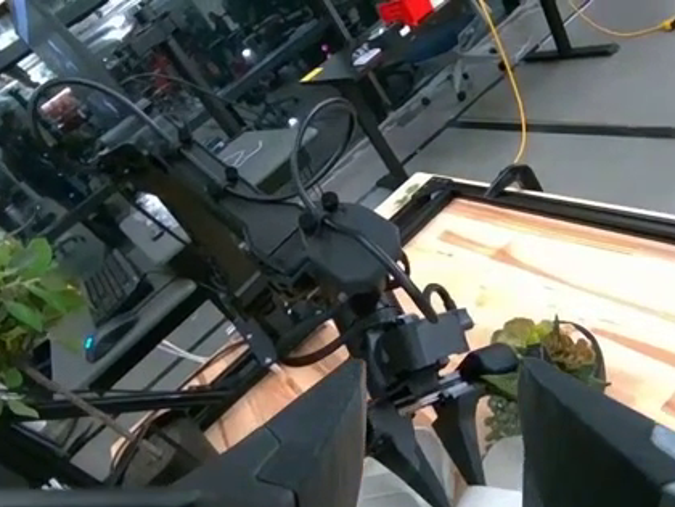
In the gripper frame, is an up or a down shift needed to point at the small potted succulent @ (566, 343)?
Go down.
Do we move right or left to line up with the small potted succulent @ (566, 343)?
Right, no doubt.
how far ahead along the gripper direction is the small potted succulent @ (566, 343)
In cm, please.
31.8 centimeters or so.
